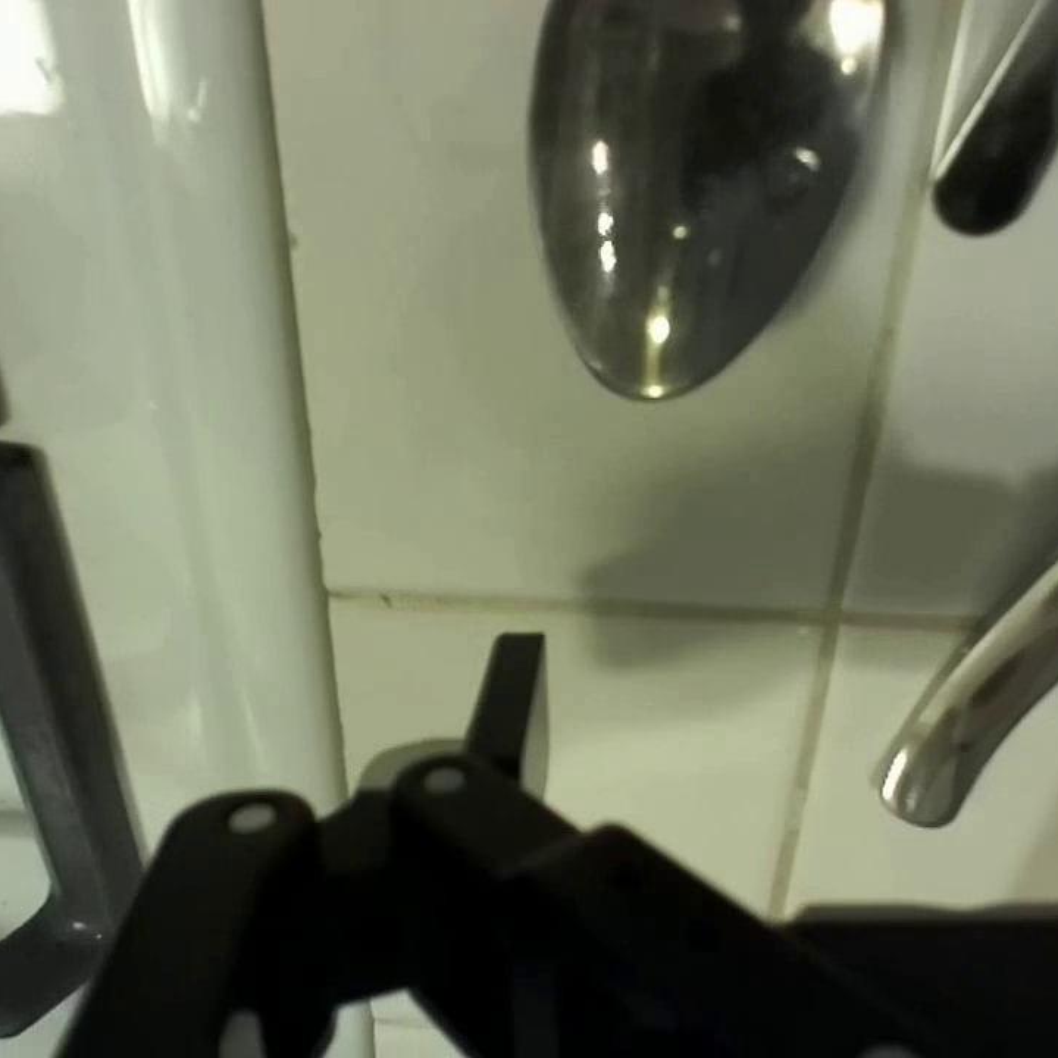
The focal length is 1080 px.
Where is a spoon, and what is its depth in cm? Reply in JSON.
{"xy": [700, 112], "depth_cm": 10.8}
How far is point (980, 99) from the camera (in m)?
0.13
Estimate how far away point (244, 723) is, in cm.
18.9
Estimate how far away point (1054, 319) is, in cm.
14.4
